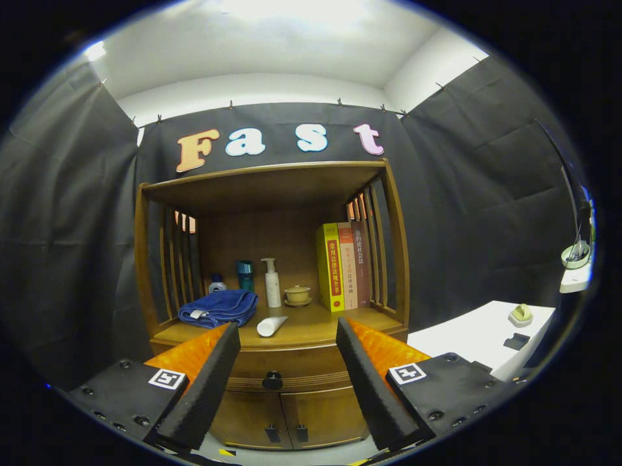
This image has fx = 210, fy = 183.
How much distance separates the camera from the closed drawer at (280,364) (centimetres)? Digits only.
35.0
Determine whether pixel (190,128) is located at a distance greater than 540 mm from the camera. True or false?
True
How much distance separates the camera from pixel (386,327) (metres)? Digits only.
0.409
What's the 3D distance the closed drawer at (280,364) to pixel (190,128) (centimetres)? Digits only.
175.8
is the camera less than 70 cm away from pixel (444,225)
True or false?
False
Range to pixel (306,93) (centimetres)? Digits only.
157.5
